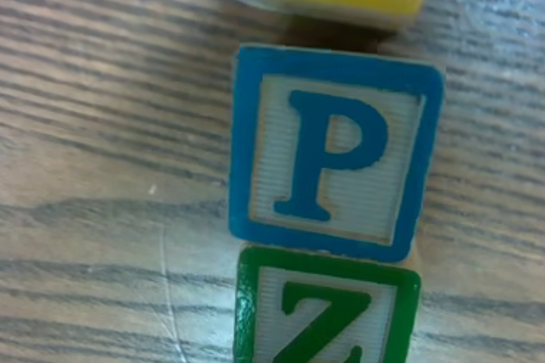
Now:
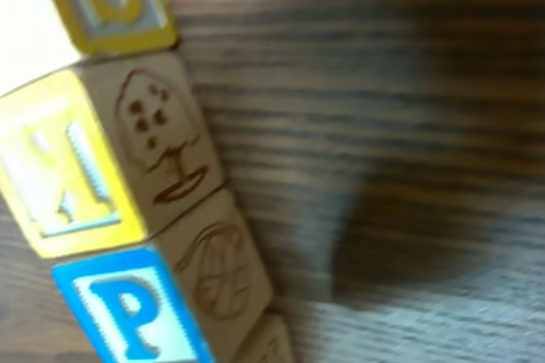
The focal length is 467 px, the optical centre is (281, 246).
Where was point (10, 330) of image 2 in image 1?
out of view
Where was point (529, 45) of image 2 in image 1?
out of view
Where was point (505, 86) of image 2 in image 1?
out of view
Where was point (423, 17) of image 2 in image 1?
out of view
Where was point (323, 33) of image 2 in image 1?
out of view
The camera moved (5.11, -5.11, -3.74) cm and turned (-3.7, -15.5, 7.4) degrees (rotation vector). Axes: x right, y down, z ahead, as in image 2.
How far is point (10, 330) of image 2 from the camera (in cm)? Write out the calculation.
In image 1: out of view, so can't triangulate
Estimated depth ≈ 16.8 cm
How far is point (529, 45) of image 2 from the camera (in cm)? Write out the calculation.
In image 1: out of view, so can't triangulate
Estimated depth ≈ 7.3 cm
